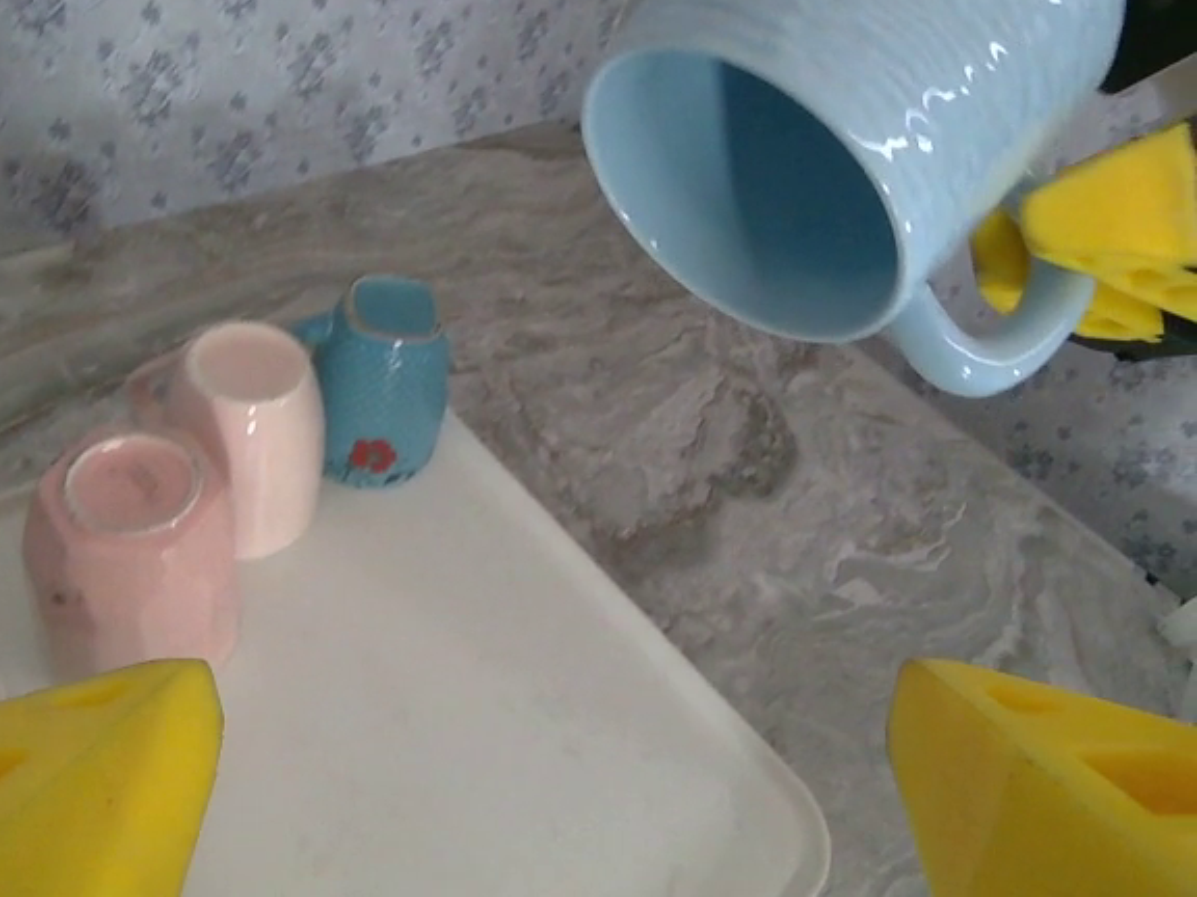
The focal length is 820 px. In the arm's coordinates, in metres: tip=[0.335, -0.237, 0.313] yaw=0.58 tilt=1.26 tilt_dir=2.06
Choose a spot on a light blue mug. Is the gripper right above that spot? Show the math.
Light blue mug: pixel (844, 77)
Where the gripper would land: below the image
Gap right in the image ≈ 0.044 m
Gap up in the image ≈ 0.110 m
Image right, in the arm's axes = (cos(yaw), sin(yaw)) = (cos(0.58), sin(0.58)) = (0.836, 0.548)
Image up, in the arm's axes = (-sin(yaw), cos(yaw)) = (-0.548, 0.836)
Move = gap right × image right + gap up × image up = 0.044 × (0.836, 0.548) + 0.110 × (-0.548, 0.836) = (-0.023, 0.116) m
New position = tip + move = (0.335, -0.237) + (-0.023, 0.116) = (0.312, -0.121) m
Distance to move = √((-0.023)² + 0.116²) = 0.118 m
Lined up (within 0.02 m)? 0.118 ≥ 0.02, so no
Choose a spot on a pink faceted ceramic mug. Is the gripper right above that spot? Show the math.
Pink faceted ceramic mug: pixel (237, 387)
Where the gripper would land: below the image
Gap right in the image ≈ -0.089 m
Gap up in the image ≈ 0.214 m
Image right, in the arm's axes = (cos(yaw), sin(yaw)) = (cos(0.58), sin(0.58)) = (0.836, 0.548)
Image up, in the arm's axes = (-sin(yaw), cos(yaw)) = (-0.548, 0.836)
Move = gap right × image right + gap up × image up = -0.089 × (0.836, 0.548) + 0.214 × (-0.548, 0.836) = (-0.192, 0.130) m
New position = tip + move = (0.335, -0.237) + (-0.192, 0.130) = (0.143, -0.107) m
Distance to move = √((-0.192)² + 0.130²) = 0.232 m
Lined up (within 0.02 m)? 0.232 ≥ 0.02, so no
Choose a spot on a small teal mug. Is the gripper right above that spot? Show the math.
Small teal mug: pixel (377, 345)
Where the gripper would land: below the image
Gap right in the image ≈ -0.035 m
Gap up in the image ≈ 0.262 m
Image right, in the arm's axes = (cos(yaw), sin(yaw)) = (cos(0.58), sin(0.58)) = (0.836, 0.548)
Image up, in the arm's axes = (-sin(yaw), cos(yaw)) = (-0.548, 0.836)
Move = gap right × image right + gap up × image up = -0.035 × (0.836, 0.548) + 0.262 × (-0.548, 0.836) = (-0.173, 0.200) m
New position = tip + move = (0.335, -0.237) + (-0.173, 0.200) = (0.162, -0.037) m
Distance to move = √((-0.173)² + 0.200²) = 0.264 m
Lined up (within 0.02 m)? 0.264 ≥ 0.02, so no
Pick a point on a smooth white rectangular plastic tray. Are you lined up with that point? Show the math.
Smooth white rectangular plastic tray: pixel (464, 721)
Where the gripper would land: below the image
Gap right in the image ≈ 0.041 m
Gap up in the image ≈ 0.128 m
Image right, in the arm's axes = (cos(yaw), sin(yaw)) = (cos(0.58), sin(0.58)) = (0.836, 0.548)
Image up, in the arm's axes = (-sin(yaw), cos(yaw)) = (-0.548, 0.836)
Move = gap right × image right + gap up × image up = 0.041 × (0.836, 0.548) + 0.128 × (-0.548, 0.836) = (-0.036, 0.129) m
New position = tip + move = (0.335, -0.237) + (-0.036, 0.129) = (0.299, -0.108) m
Distance to move = √((-0.036)² + 0.129²) = 0.134 m
Lined up (within 0.02 m)? 0.134 ≥ 0.02, so no
